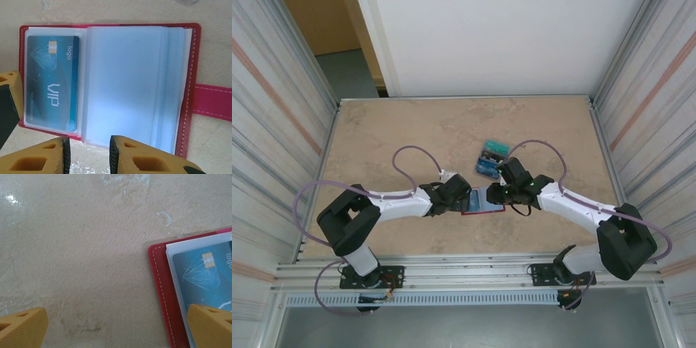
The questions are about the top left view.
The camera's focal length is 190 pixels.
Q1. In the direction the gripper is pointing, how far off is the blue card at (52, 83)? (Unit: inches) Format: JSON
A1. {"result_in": 3.3}

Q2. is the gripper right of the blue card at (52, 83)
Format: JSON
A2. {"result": true}

